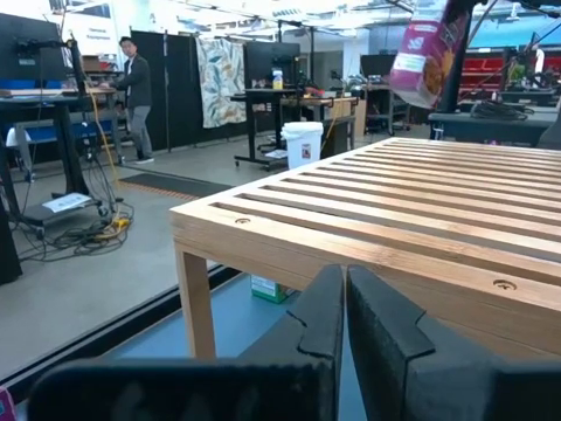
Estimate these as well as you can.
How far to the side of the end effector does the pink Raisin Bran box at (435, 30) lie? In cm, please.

Compared with the fingertips, the pink Raisin Bran box at (435, 30) sits off to the side by 13.2 centimeters right.

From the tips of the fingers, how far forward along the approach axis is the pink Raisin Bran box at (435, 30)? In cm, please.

The forward distance from the fingertips along the approach axis to the pink Raisin Bran box at (435, 30) is 37.8 centimeters.

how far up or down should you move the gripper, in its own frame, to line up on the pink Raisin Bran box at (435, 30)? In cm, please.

Relative to where the jaws point in the wrist view, the pink Raisin Bran box at (435, 30) is 10.5 centimeters up.

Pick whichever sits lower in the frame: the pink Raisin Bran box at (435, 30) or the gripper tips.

In the frame, the gripper tips appear lower than the pink Raisin Bran box at (435, 30).

